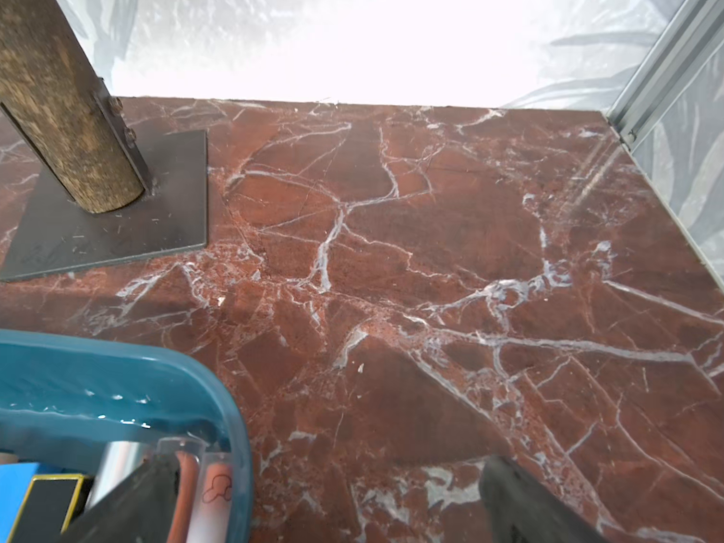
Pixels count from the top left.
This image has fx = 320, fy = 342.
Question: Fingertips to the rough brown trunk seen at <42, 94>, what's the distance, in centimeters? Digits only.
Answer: 24.4

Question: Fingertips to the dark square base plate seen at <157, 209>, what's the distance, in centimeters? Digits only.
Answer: 24.1

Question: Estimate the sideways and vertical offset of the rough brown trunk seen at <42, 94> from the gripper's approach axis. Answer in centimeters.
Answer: left: 16.7 / up: 9.6

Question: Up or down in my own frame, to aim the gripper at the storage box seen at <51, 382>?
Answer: down

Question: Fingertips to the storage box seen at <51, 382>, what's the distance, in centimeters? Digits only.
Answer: 15.1

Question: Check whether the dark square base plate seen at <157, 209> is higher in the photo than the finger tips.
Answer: yes

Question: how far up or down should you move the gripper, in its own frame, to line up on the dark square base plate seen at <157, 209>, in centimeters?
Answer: up: 2.1

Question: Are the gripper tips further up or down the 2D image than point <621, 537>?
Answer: up

